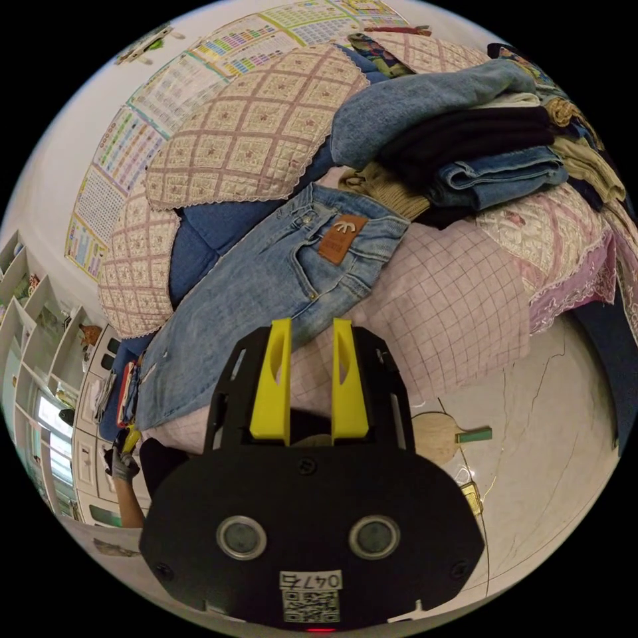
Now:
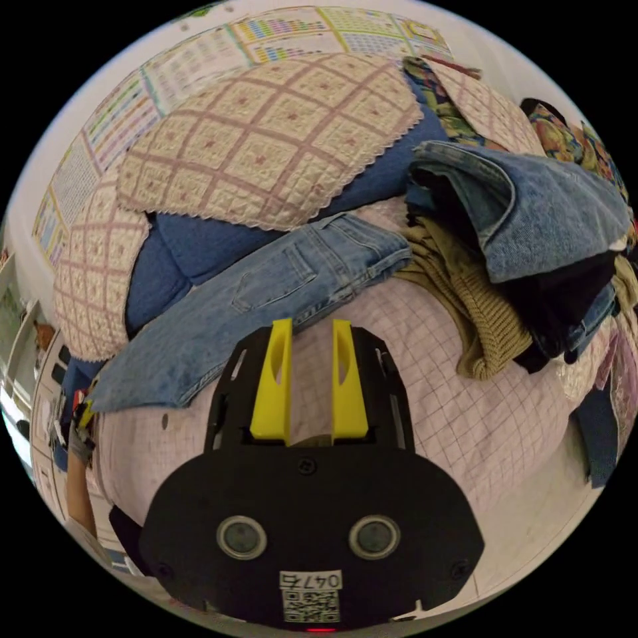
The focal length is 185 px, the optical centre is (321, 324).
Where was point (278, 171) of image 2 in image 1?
[262, 159]
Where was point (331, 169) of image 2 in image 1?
[299, 147]
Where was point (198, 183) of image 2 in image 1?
[209, 180]
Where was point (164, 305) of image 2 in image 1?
[199, 274]
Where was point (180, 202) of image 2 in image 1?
[199, 195]
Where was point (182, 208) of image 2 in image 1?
[202, 199]
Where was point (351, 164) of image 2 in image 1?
[314, 139]
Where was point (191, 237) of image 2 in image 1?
[212, 218]
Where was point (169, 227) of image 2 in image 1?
[195, 215]
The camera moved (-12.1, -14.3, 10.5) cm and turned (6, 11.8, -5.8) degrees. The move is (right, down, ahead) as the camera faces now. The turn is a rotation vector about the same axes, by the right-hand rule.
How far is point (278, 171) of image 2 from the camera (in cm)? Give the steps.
Match in image 1: (262, 159)
Lens distortion: too large to triangulate
Estimated depth ~ 32.2 cm
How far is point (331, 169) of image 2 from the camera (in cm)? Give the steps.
Match in image 1: (299, 147)
Lens distortion: too large to triangulate
Estimated depth ~ 33.2 cm
